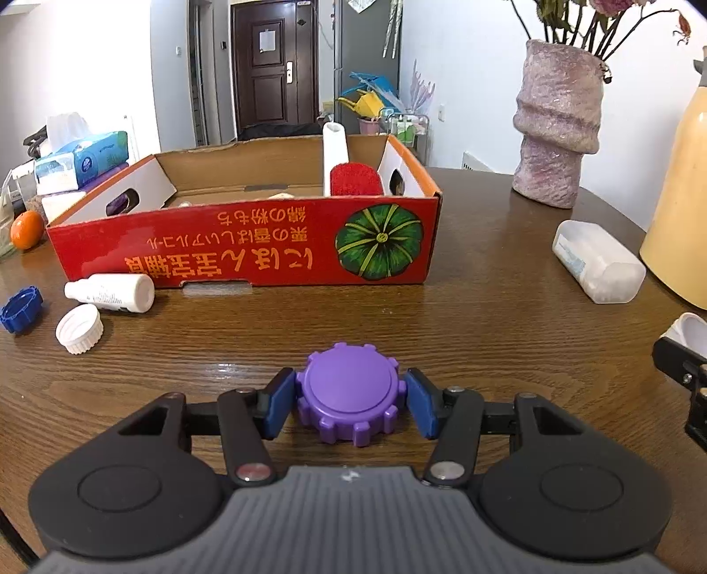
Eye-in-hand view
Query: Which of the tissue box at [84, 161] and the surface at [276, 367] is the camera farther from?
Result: It would be the tissue box at [84, 161].
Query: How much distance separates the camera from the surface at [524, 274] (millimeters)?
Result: Estimated at 261 millimeters.
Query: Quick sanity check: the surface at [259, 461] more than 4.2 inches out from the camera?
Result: no
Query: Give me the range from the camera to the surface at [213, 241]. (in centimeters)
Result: Estimated at 21.2 centimeters.
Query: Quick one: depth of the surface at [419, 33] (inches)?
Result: It's 66.7 inches away.
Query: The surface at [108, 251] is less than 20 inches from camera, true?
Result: yes
